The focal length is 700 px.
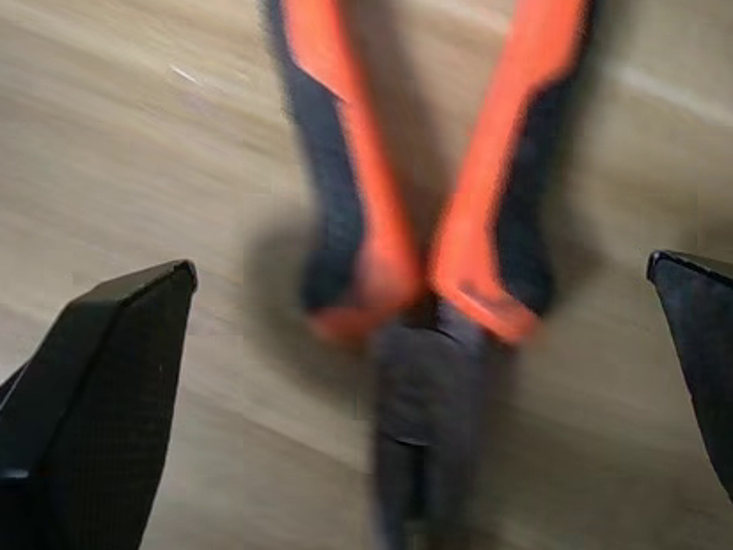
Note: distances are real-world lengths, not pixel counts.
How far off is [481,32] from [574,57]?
1.8 centimetres

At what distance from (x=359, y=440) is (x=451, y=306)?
1.05 inches

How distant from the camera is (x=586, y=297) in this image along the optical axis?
0.113m

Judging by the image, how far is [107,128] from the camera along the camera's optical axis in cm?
11.8

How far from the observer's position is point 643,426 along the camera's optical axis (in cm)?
11.0

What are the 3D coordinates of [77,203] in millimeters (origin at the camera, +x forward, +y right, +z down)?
(117, -49, -12)

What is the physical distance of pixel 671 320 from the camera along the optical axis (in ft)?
0.315

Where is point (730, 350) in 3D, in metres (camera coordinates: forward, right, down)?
(0.085, 0.044, 0.009)

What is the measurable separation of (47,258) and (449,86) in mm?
74

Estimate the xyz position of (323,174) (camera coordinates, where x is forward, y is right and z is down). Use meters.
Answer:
(0.107, -0.007, -0.015)

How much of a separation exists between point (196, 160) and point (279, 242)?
0.020m

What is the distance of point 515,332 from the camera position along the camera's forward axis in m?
0.103

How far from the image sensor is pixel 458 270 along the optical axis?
10.2 centimetres

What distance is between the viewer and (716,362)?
0.088 metres

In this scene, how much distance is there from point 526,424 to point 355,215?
0.042 metres

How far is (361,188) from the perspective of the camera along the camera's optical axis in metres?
0.105

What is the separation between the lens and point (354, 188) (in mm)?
105
